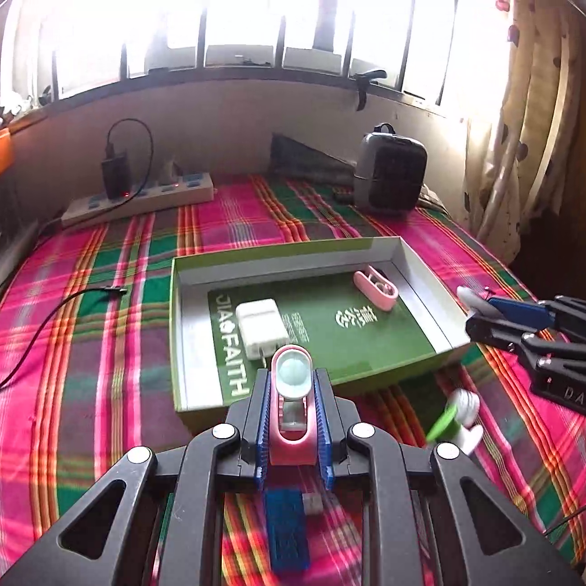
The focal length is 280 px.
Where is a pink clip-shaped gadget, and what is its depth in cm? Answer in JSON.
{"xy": [378, 290], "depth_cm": 25.3}
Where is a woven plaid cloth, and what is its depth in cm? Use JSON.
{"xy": [90, 393], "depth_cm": 17.0}
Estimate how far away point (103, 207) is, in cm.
33.7
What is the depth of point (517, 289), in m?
0.327
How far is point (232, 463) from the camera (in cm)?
6.7
